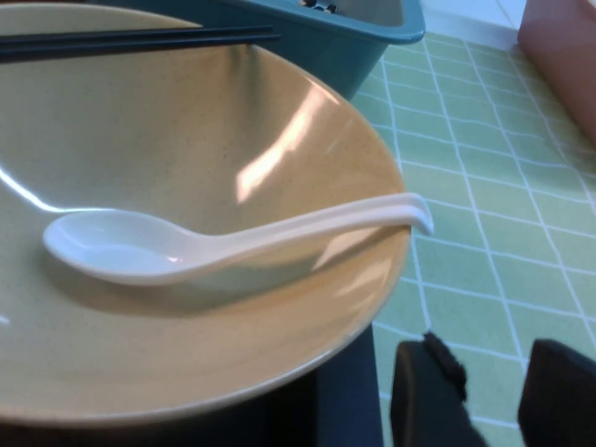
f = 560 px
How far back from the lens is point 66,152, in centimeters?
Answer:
Close to 25.0 cm.
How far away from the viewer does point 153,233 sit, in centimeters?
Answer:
Looks like 23.8 cm.
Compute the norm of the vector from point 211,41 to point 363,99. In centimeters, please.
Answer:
About 20.1 cm.
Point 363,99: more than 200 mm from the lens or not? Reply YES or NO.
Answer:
YES.
